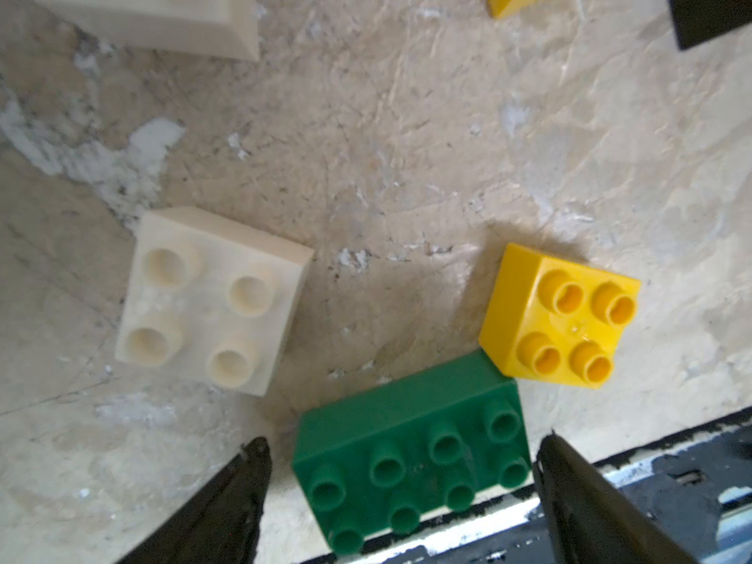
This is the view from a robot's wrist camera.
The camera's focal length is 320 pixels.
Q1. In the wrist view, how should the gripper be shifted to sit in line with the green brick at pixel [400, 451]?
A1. left 3 mm, up 10 mm

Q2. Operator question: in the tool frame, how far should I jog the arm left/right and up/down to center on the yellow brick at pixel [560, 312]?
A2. right 38 mm, up 44 mm

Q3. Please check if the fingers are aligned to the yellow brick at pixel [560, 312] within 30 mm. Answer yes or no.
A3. no

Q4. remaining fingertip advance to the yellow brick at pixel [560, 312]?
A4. approximately 6 mm

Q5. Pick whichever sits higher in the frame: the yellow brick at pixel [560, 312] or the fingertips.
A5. the yellow brick at pixel [560, 312]

